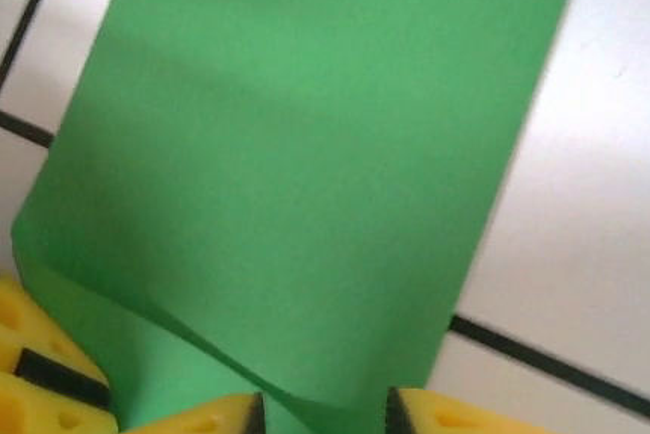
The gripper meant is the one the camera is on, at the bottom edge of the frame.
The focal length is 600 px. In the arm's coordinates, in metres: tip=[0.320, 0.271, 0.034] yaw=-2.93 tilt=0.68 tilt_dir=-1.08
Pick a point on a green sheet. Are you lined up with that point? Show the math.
Green sheet: pixel (256, 212)
Spot straight below the gripper: (354, 400)
Error right in the picture ≈ -0.019 m
Error up in the picture ≈ 0.039 m
Picture right, in the arm's axes = (cos(yaw), sin(yaw)) = (cos(-2.93), sin(-2.93)) = (-0.978, -0.210)
Picture up, in the arm's axes = (-sin(yaw), cos(yaw)) = (0.210, -0.978)
Move = error right × picture right + error up × picture up = -0.019 × (-0.978, -0.210) + 0.039 × (0.210, -0.978) = (0.027, -0.034) m
Goal = tip + move = (0.320, 0.271) + (0.027, -0.034) = (0.347, 0.237) m
Length of the move = √(0.027² + (-0.034)²) = 0.043 m
Lined up (within 0.02 m)? 0.043 ≥ 0.02, so no
